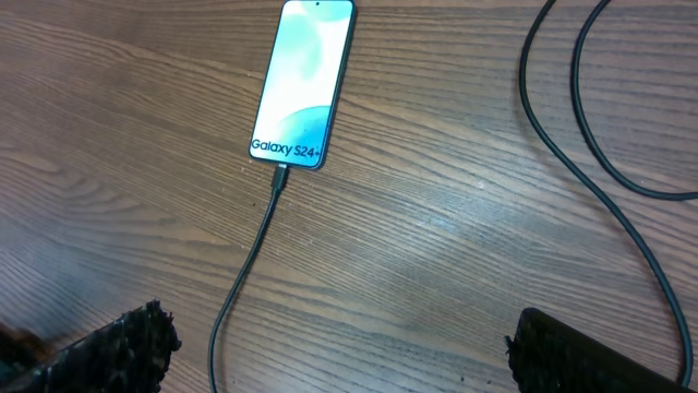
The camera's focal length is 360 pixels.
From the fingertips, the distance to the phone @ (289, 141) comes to 244 mm.
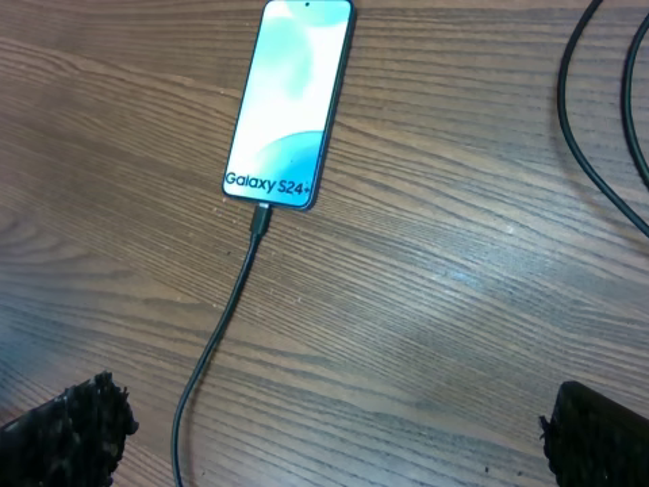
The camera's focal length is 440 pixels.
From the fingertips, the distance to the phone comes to 255 mm.
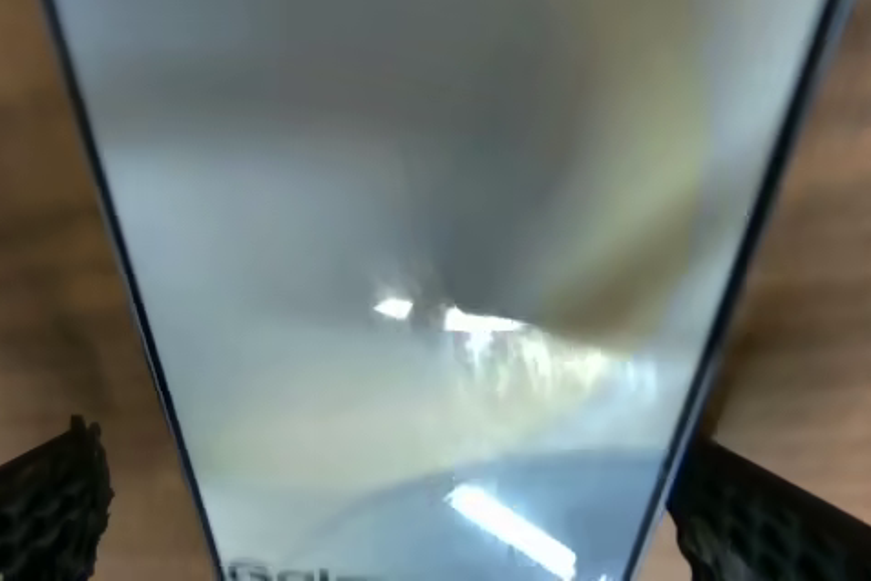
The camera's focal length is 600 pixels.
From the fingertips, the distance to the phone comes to 56 mm.
